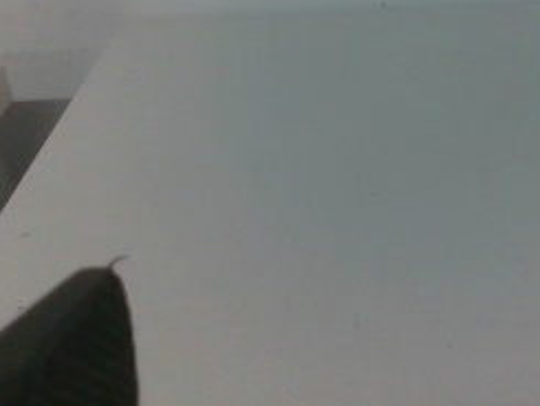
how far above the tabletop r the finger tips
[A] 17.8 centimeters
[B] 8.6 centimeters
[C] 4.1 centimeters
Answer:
A
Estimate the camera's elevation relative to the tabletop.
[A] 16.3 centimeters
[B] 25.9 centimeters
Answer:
B
